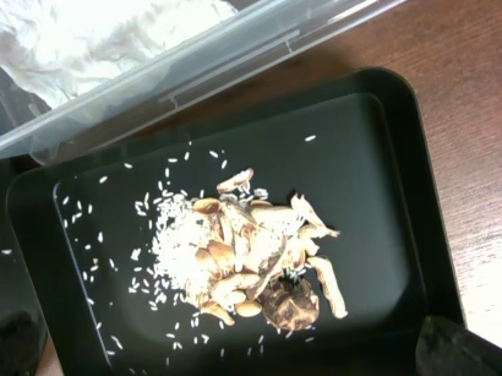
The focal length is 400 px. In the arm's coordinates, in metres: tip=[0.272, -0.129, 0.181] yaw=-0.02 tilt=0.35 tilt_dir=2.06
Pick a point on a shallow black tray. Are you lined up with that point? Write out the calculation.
Shallow black tray: at (394, 190)
Where the gripper would land: (274, 207)
Error right in the image ~ 0.080 m
Error up in the image ~ 0.014 m
Image right, in the arm's axes = (cos(yaw), sin(yaw)) = (cos(-0.02), sin(-0.02)) = (1.000, -0.020)
Image up, in the arm's axes = (-sin(yaw), cos(yaw)) = (0.020, 1.000)
Move = error right * image right + error up * image up = 0.080 * (1.000, -0.020) + 0.014 * (0.020, 1.000) = (0.080, 0.012) m
Target = tip + move = (0.272, -0.129) + (0.080, 0.012) = (0.352, -0.117) m
Length of the move = sqrt(0.080**2 + 0.012**2) = 0.081 m
Lined up (within 0.02 m)? 0.081 >= 0.02, so no
